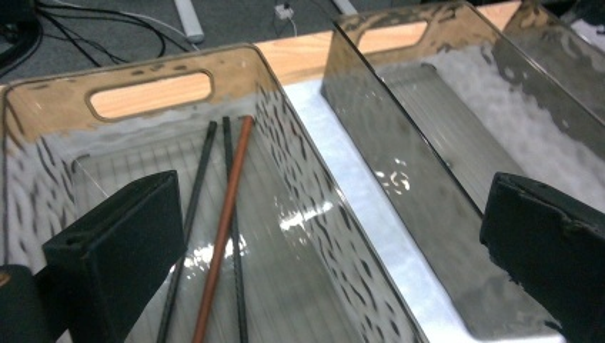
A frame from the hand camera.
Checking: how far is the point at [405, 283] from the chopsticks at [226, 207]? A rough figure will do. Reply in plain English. The actual distance between the point at [405, 283] and the chopsticks at [226, 207] is close to 6 in.
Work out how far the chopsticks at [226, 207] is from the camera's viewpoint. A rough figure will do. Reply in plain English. Along the camera's viewing axis, the chopsticks at [226, 207] is 9 in out.
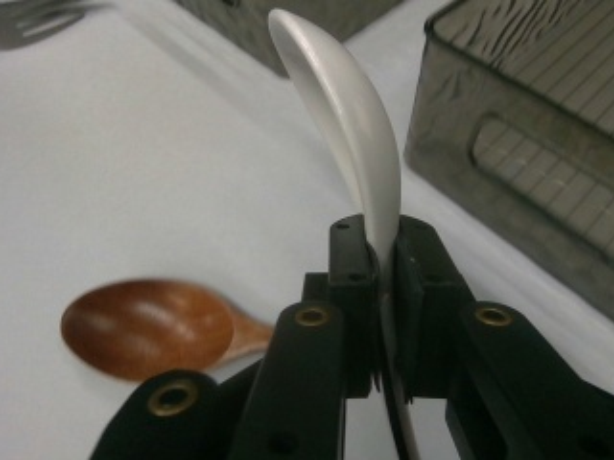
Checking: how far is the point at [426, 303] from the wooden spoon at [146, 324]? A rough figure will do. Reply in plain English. The actual distance between the point at [426, 303] and the wooden spoon at [146, 324] is close to 5 in.
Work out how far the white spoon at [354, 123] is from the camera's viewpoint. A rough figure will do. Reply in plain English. Along the camera's viewing axis, the white spoon at [354, 123] is 4 in out.
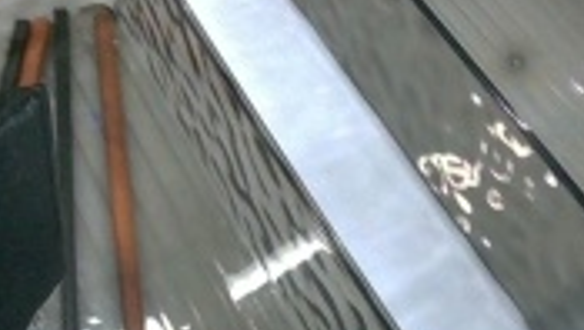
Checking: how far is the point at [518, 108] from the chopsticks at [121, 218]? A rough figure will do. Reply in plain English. The actual distance between the point at [518, 108] and the chopsticks at [121, 218] is close to 7 in.
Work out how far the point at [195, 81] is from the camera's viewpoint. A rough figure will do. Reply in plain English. Along the camera's viewing axis, the point at [195, 81] is 10 in out.
